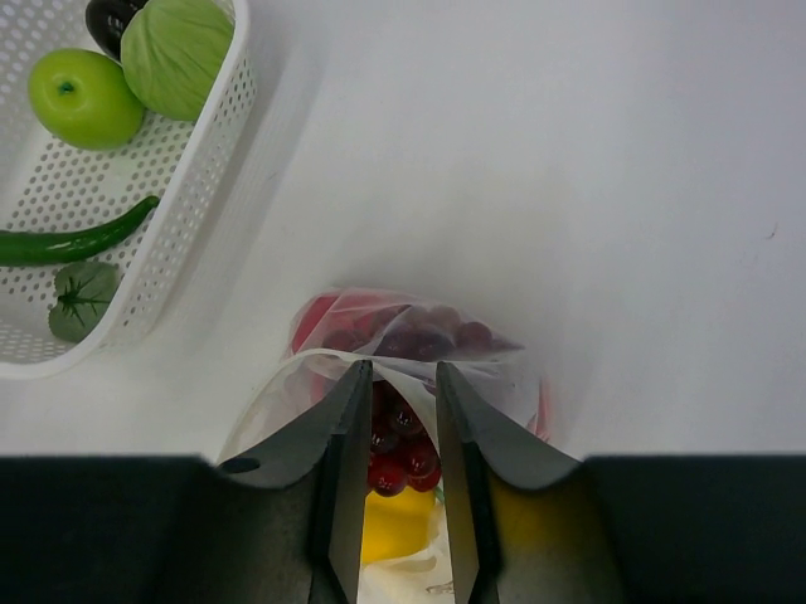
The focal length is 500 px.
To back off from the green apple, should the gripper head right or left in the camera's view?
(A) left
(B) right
(B) right
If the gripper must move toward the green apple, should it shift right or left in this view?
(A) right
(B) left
(B) left
